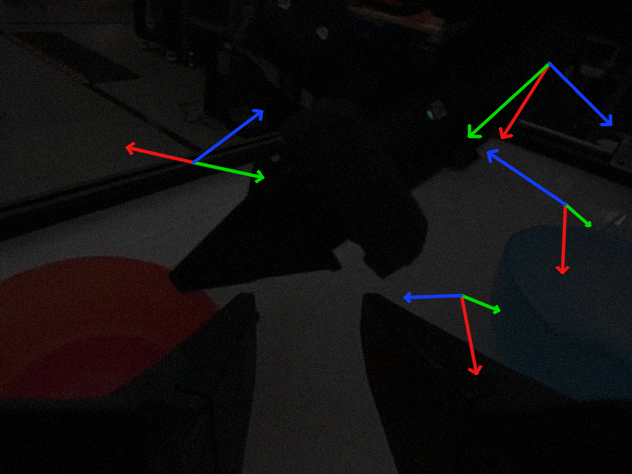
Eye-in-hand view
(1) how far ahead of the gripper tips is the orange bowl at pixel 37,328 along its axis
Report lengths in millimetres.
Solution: about 86 millimetres
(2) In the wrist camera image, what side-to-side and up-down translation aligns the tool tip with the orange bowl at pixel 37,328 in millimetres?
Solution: left 130 millimetres and down 57 millimetres
